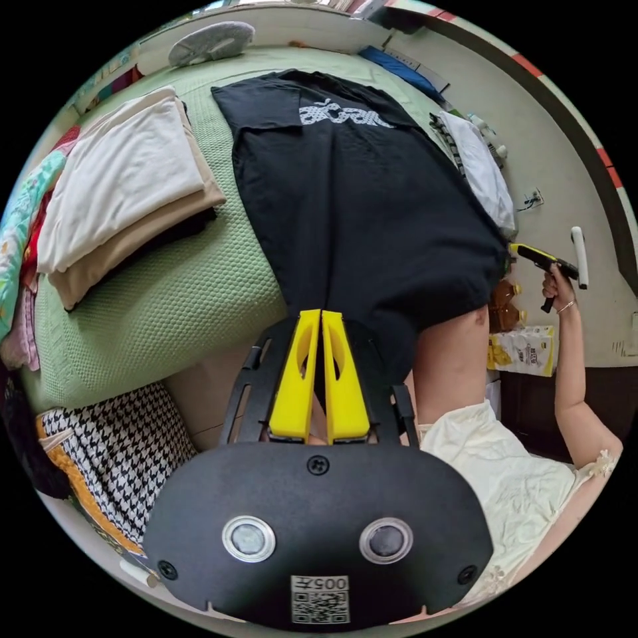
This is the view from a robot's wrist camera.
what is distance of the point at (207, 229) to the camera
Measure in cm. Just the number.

22.5

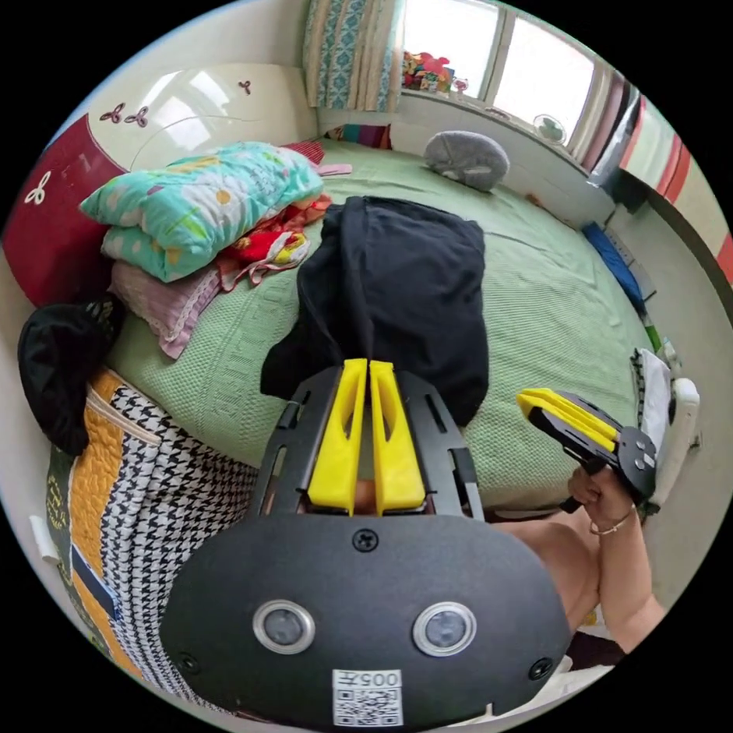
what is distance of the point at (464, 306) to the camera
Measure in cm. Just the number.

31.7

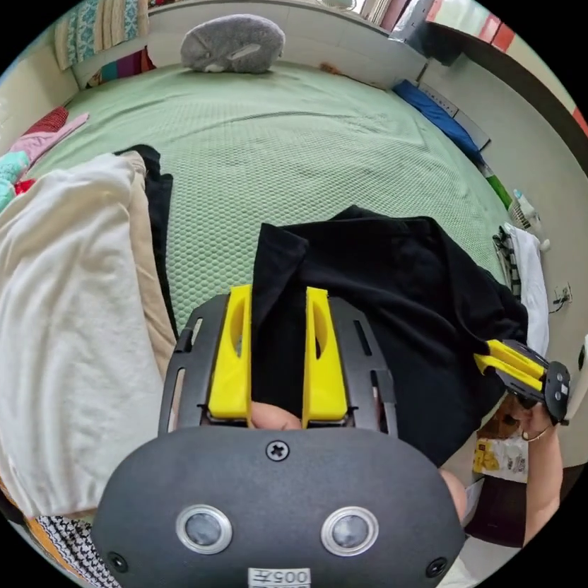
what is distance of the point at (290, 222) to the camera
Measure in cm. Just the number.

24.8

